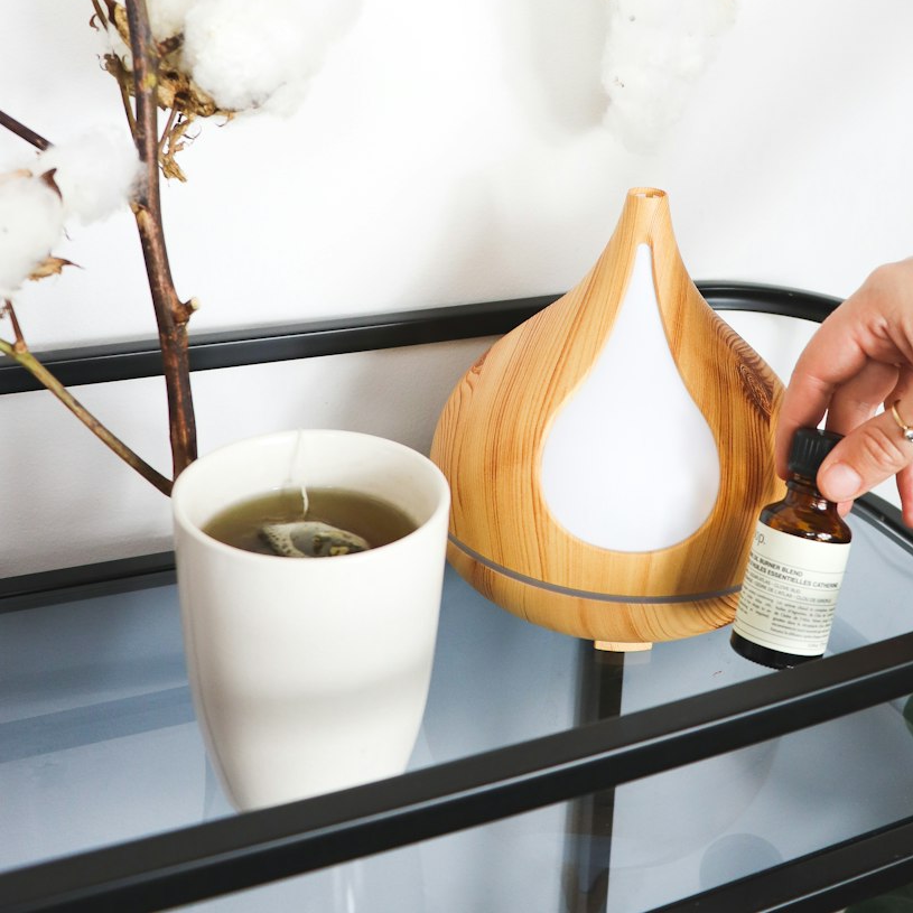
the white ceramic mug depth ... 47.7 cm
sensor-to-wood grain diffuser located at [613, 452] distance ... 55.2 cm
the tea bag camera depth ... 50.8 cm
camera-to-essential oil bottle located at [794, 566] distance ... 52.3 cm
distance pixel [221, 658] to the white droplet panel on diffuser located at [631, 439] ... 14.4 cm
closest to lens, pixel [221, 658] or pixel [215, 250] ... pixel [221, 658]
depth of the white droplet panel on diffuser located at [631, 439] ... 55.4 cm
